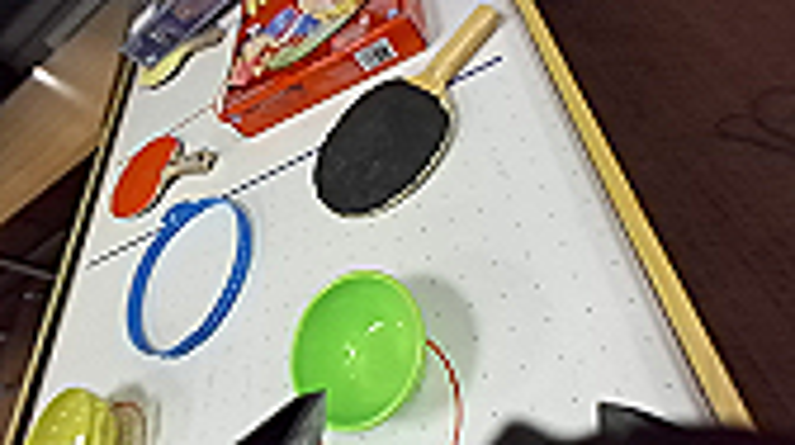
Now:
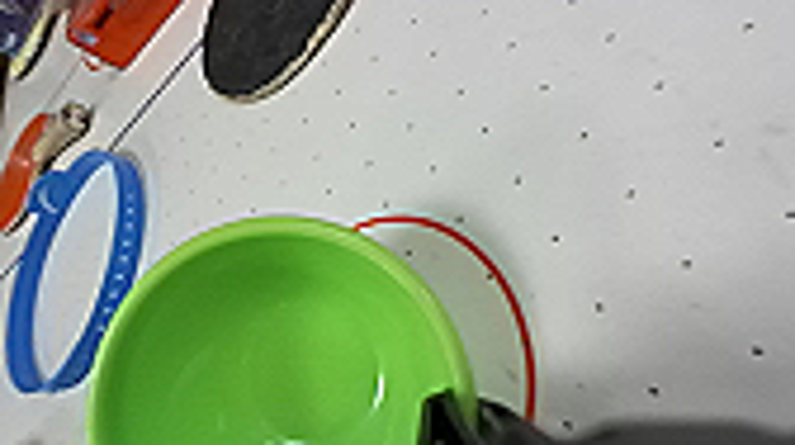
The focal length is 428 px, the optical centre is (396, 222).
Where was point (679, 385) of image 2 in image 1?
out of view
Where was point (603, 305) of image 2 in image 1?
[494, 412]
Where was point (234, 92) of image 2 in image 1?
[333, 207]
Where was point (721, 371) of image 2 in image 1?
out of view
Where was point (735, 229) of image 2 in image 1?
[552, 398]
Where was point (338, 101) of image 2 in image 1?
[397, 244]
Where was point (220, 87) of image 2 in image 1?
[323, 197]
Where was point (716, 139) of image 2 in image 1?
[559, 355]
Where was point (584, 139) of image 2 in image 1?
[510, 330]
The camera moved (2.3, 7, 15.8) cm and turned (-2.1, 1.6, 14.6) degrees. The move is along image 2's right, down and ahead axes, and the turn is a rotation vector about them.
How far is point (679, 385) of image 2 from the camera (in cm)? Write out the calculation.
In image 1: out of view, so can't triangulate
Depth ≈ 11.1 cm
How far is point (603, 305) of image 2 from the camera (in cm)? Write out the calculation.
In image 1: (494, 412)
Lens distortion: small
Corrected for the turn = (494, 412) rotated by (2.1, -1.6, -14.6) degrees = (522, 364)
Shift in x = 522 − 603 = -81 px
Pixels from centre = 522 − 396 = 126 px
Depth = (focal length × move right − pixels from centre × move ahead) / shift = (428 × 2.3 − 126 × 15.8) / (-81) = (984.4 − 1990.8) / (-81) = -1006.4 / (-81) = 12.4 cm
